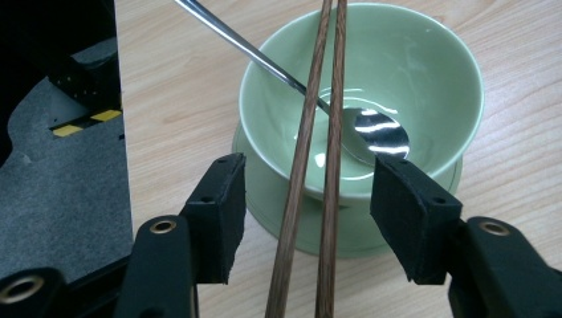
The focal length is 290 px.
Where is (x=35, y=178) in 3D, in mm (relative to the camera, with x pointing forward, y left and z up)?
(1067, 921, -71)

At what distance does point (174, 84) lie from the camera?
26.7 cm

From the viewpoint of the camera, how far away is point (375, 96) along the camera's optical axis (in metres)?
0.202

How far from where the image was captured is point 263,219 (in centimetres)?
19.3

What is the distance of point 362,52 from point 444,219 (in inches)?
5.82

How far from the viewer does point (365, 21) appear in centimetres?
17.6

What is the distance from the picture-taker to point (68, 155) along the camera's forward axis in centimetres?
108.7

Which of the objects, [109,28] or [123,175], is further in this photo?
[109,28]

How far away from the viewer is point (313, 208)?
0.191m

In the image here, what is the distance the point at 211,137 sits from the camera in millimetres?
234

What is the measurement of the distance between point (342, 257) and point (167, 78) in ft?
0.726

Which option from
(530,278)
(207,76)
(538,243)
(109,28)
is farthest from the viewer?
(109,28)

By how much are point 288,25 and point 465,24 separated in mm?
168

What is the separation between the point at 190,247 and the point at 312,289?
13.1 cm

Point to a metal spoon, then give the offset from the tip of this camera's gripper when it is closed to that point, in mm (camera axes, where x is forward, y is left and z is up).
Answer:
(371, 129), offset (62, -46, 26)

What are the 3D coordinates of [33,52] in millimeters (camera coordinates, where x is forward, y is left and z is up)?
(956, 828, 358)

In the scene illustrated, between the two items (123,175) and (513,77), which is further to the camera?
(123,175)

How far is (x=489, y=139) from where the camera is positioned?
19.4 centimetres
